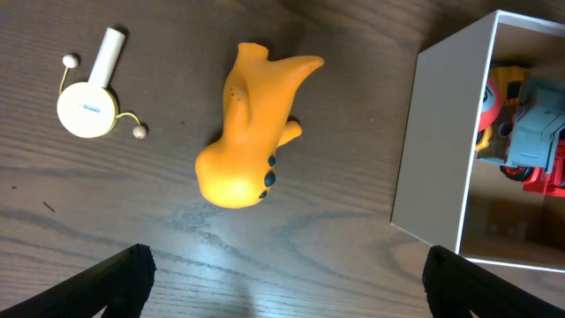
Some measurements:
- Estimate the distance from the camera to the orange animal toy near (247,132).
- Maybe 222 mm.
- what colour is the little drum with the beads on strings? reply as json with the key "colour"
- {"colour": "white"}
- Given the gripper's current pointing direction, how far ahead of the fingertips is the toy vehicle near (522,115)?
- Approximately 168 mm.
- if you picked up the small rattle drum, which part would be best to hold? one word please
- handle
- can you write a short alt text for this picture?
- an orange animal toy and a small white rattle drum lie on a wooden surface beside an open box of toys.
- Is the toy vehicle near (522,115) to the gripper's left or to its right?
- Right!
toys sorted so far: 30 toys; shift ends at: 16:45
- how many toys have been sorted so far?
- 30 toys
